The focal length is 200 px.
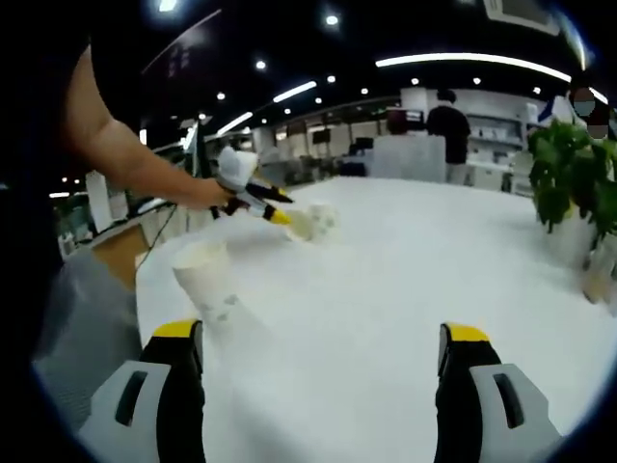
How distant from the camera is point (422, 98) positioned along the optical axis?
3.684 meters

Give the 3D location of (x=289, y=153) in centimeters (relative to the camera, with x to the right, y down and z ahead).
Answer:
(-79.0, -225.6, 535.0)

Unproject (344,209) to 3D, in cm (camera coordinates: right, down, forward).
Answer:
(8.2, -7.7, 62.5)

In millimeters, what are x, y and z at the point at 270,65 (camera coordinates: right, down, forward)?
(-890, -3171, 2757)

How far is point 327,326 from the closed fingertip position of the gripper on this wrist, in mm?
108

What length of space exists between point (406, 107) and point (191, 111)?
5277mm

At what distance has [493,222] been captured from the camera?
1.328 feet

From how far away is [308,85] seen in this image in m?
3.588

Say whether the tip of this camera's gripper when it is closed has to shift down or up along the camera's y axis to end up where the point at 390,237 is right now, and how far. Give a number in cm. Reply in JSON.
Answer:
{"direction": "up", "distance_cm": 4.9}

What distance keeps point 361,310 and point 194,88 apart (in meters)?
4.539

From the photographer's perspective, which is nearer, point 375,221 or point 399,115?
point 375,221

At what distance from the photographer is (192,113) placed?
11.993ft

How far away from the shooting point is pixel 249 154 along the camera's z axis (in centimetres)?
36.1

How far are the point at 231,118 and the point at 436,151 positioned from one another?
5.673 m

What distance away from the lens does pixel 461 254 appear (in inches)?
12.16

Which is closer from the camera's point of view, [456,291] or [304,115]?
[456,291]

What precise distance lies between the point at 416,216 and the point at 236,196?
0.447 meters

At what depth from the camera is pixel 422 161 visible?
37.29 inches

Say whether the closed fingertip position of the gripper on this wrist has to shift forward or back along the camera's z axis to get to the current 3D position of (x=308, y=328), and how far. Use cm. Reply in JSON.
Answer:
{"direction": "forward", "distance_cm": 9.5}

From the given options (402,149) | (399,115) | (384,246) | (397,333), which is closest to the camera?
(397,333)

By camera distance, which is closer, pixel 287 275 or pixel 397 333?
pixel 397 333

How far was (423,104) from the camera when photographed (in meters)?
3.740

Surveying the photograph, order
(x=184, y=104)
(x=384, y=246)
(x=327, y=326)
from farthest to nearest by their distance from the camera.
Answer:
(x=184, y=104)
(x=384, y=246)
(x=327, y=326)

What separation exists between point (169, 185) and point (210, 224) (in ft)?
1.428

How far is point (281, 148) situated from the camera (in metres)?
5.275

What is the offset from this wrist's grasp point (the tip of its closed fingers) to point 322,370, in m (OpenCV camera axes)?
(-0.007, 0.077, 0.039)

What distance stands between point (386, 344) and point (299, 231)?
31.9 cm
